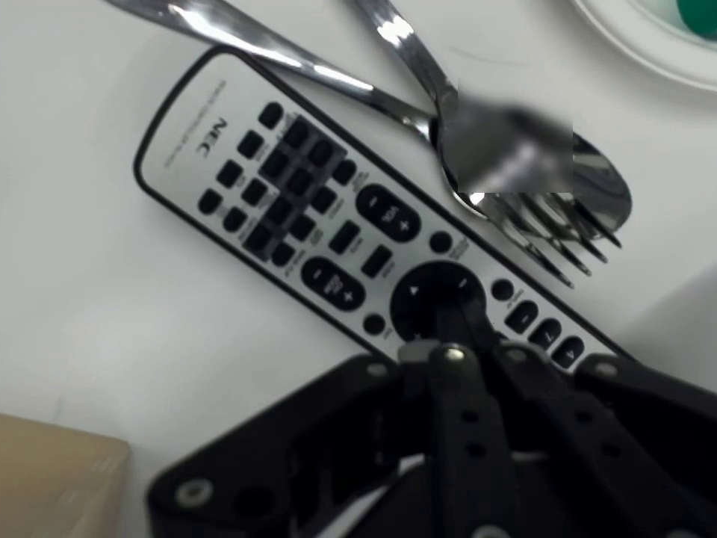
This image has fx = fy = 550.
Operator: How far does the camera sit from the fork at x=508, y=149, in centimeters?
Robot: 17.0 cm
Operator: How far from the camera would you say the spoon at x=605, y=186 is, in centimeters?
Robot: 17.2 cm
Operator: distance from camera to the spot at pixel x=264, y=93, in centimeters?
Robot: 15.9 cm
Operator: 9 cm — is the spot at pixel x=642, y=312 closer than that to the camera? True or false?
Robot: False
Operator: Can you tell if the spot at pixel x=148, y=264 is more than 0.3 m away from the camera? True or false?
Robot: False
